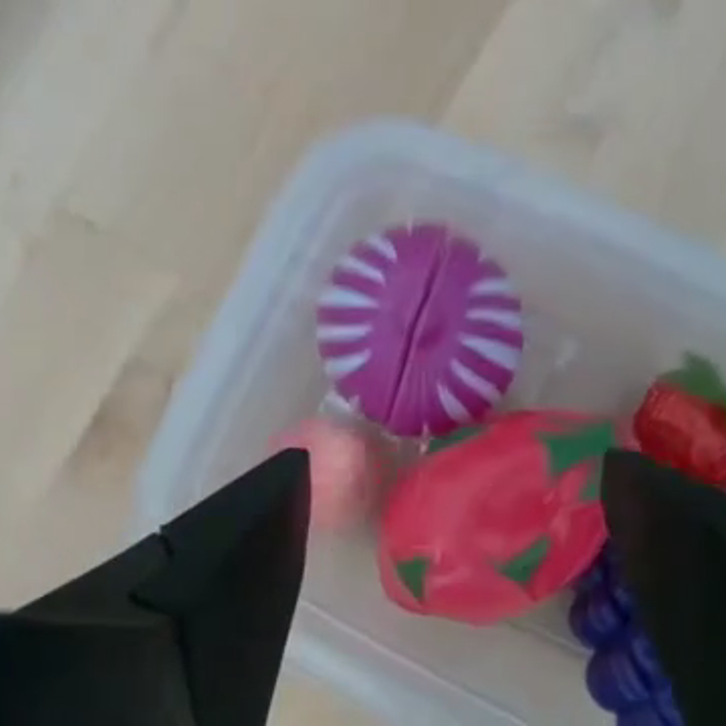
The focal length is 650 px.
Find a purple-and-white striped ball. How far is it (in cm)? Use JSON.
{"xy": [418, 305], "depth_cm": 15.7}
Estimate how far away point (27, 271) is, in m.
0.21
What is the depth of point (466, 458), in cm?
14.9
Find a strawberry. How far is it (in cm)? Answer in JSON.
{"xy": [700, 422], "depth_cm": 16.3}
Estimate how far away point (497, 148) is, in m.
0.20
